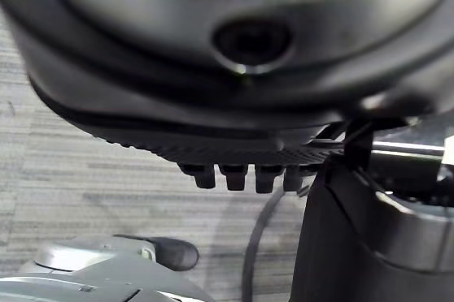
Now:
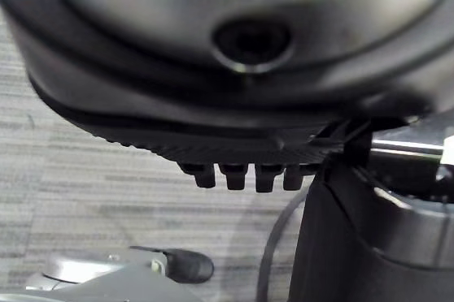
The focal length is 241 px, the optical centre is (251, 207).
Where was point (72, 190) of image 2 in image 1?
[53, 178]
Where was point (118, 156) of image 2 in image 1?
[101, 144]
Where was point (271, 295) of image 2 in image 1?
[256, 282]
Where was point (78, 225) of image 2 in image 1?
[61, 213]
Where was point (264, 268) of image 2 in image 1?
[250, 255]
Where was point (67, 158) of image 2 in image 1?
[48, 146]
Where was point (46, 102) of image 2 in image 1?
on the gripper
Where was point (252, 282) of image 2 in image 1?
[237, 269]
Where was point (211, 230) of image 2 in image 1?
[196, 219]
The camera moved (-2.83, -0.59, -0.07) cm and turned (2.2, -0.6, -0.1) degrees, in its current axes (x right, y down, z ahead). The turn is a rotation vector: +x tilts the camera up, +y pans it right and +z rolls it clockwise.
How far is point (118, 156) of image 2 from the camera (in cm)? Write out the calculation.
Same point in image 1: (101, 144)
Lens distortion: small
With the camera's turn undone = (101, 144) rotated by (-2.2, 0.6, 0.1) degrees = (106, 154)
Disparity in x = 106 - 118 = -12 px
Pixels from centre = 106 - 251 = -145 px
Depth = (focal length · move right - pixels from centre · move ahead) / disparity = (241 · (-2.83) - (-145) · (-0.07)) / (-12) = (-682.03 - 10.15) / (-12) = -692.18 / (-12) = 57.7 cm
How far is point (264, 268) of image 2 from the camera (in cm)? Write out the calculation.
Same point in image 1: (250, 255)
Lens distortion: small
With the camera's turn undone = (250, 255) rotated by (-2.2, 0.6, 0.1) degrees = (252, 265)
Disparity in x = 252 - 264 = -12 px
Pixels from centre = 252 - 251 = 1 px
Depth = (focal length · move right - pixels from centre · move ahead) / disparity = (241 · (-2.83) - 1 · (-0.07)) / (-12) = (-682.03 - (-0.07)) / (-12) = -681.96 / (-12) = 56.8 cm
